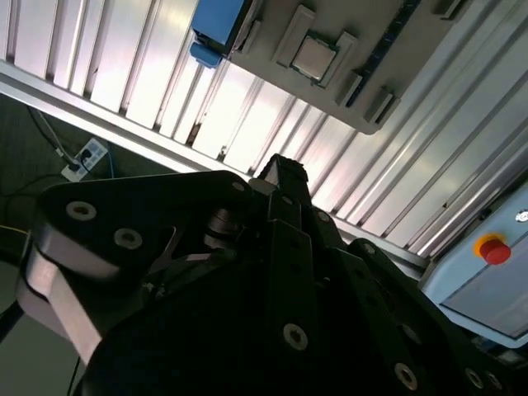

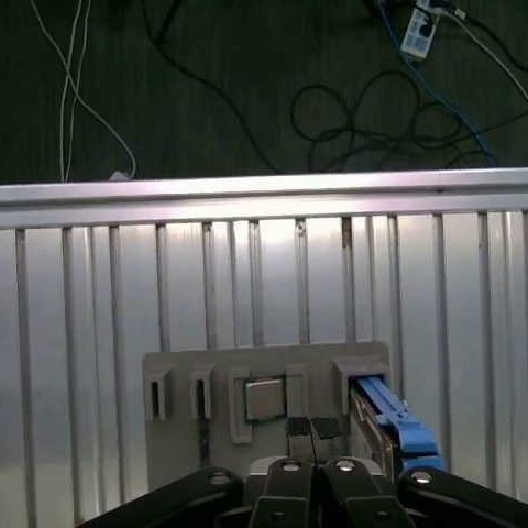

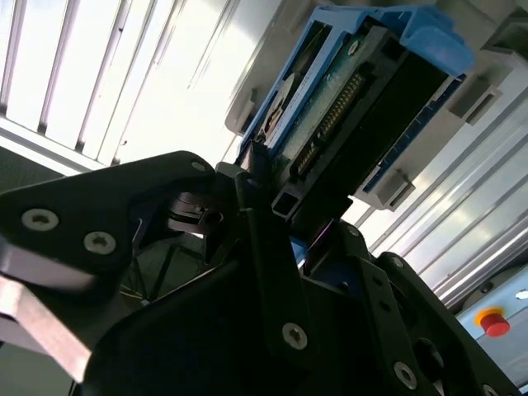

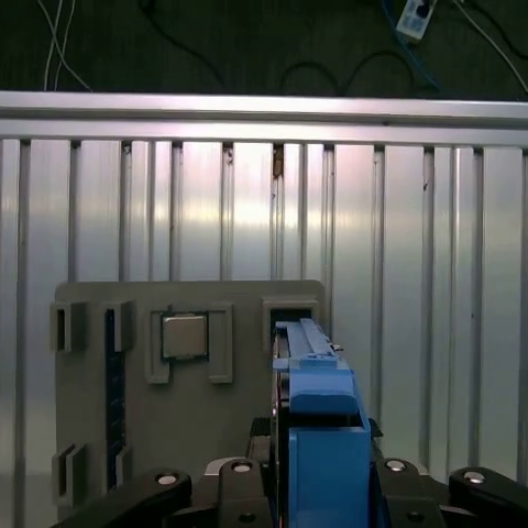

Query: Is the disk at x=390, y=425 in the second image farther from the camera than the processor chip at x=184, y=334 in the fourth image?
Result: no
